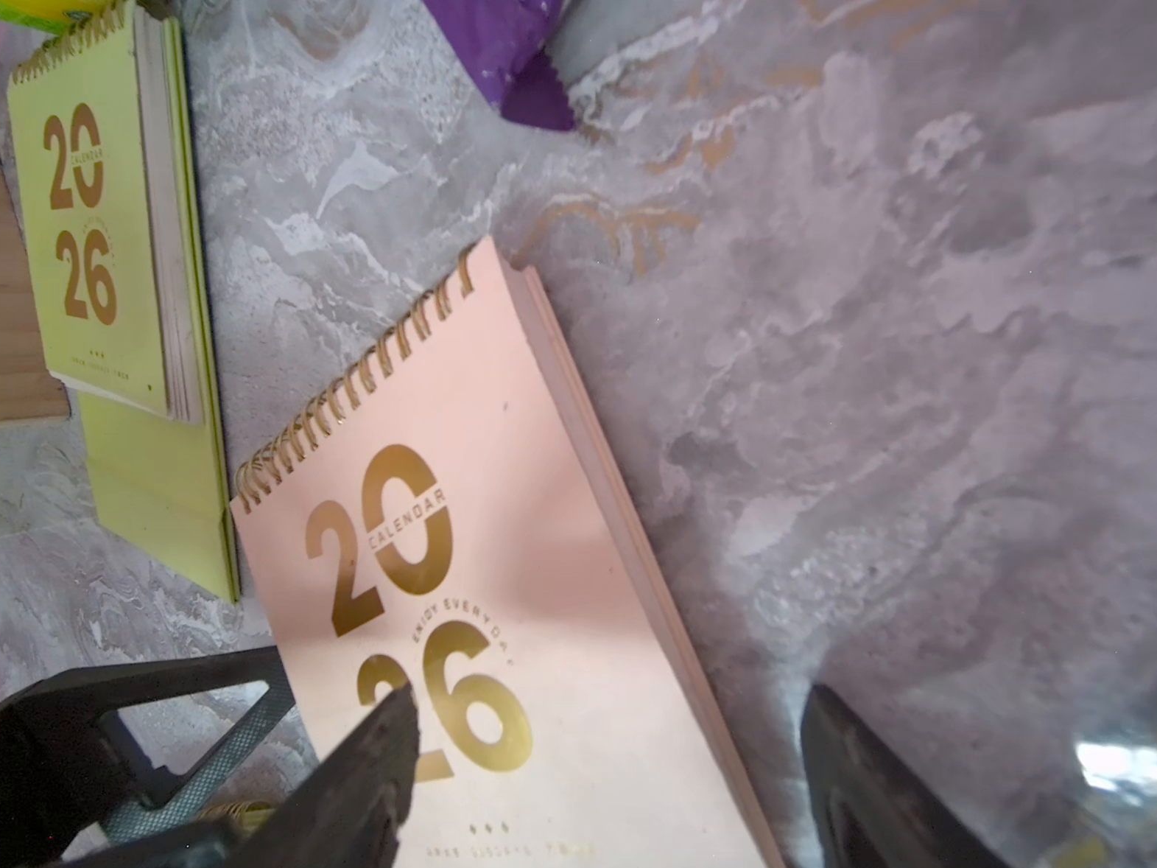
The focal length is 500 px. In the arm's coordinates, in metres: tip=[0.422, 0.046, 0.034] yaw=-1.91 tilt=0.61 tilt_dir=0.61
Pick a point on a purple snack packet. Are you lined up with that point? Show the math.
Purple snack packet: at (496, 32)
Going straight down, the gripper lands at: (619, 699)
Offset right in the image: about -0.020 m
Offset up in the image: about 0.117 m
Image right, in the arm's axes = (cos(yaw), sin(yaw)) = (cos(-1.91), sin(-1.91)) = (-0.333, -0.943)
Image up, in the arm's axes = (-sin(yaw), cos(yaw)) = (0.943, -0.333)
Move = offset right * image right + offset up * image up = -0.020 * (-0.333, -0.943) + 0.117 * (0.943, -0.333) = (0.117, -0.020) m
Target = tip + move = (0.422, 0.046) + (0.117, -0.020) = (0.539, 0.026) m
Distance to move = sqrt(0.117^2 + (-0.020)^2) = 0.119 m
Lined up (within 0.02 m)? 0.119 >= 0.02, so no
